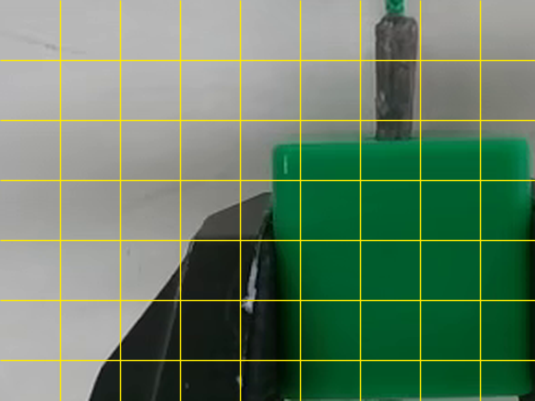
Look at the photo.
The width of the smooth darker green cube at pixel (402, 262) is 2.7 centimetres.
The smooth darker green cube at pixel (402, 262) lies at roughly 8.0 centimetres from the camera.
